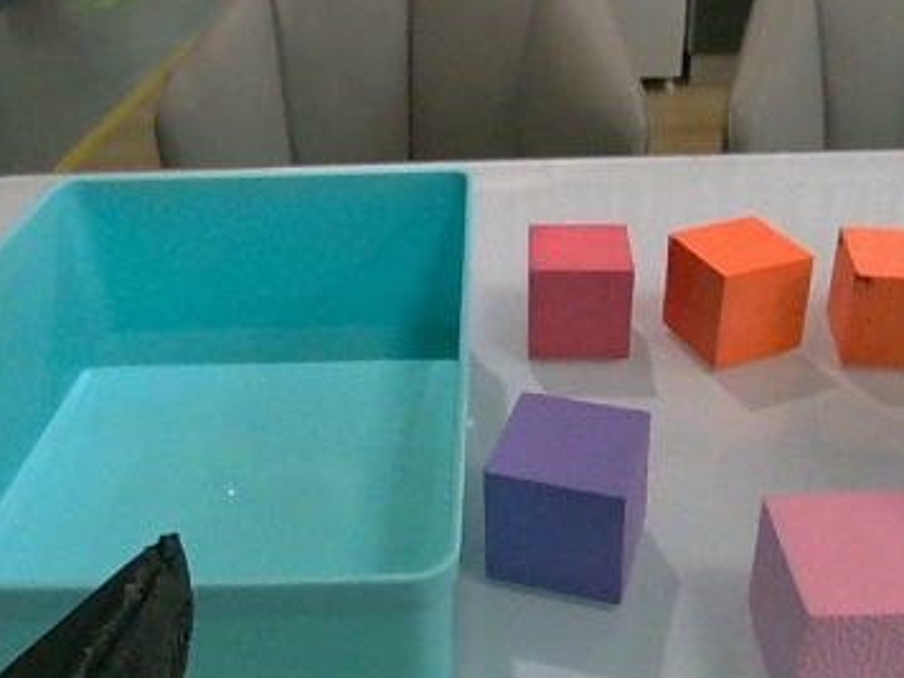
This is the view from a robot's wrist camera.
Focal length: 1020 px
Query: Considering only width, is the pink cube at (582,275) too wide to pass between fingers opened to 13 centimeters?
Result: no
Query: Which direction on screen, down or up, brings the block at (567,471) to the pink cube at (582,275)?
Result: up
